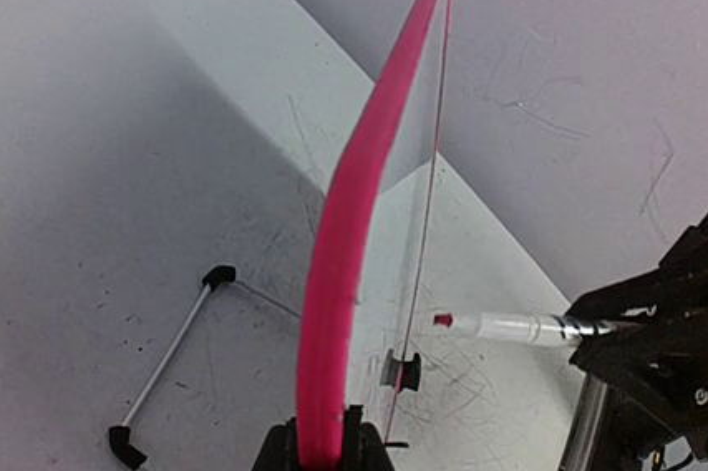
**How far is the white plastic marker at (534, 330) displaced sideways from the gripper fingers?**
Right 6.4 cm

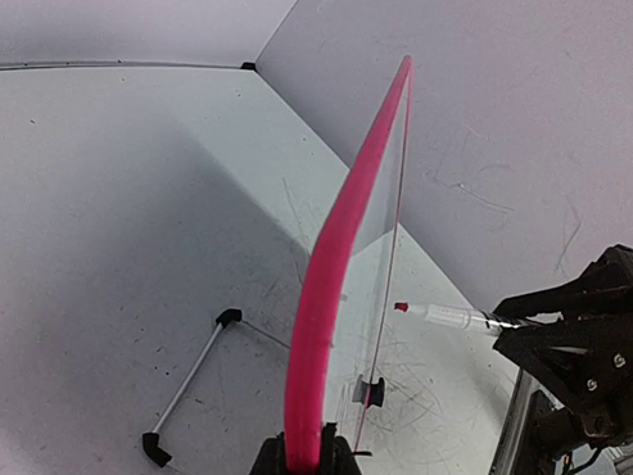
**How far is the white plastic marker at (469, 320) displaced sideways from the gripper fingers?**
Right 7.0 cm

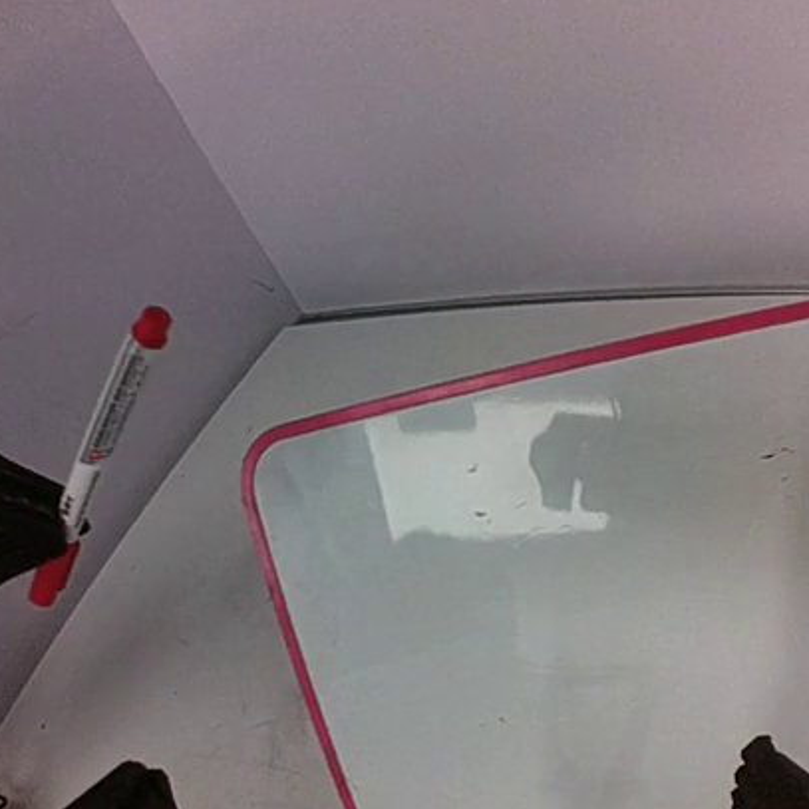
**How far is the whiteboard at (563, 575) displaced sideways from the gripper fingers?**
Right 3.8 cm

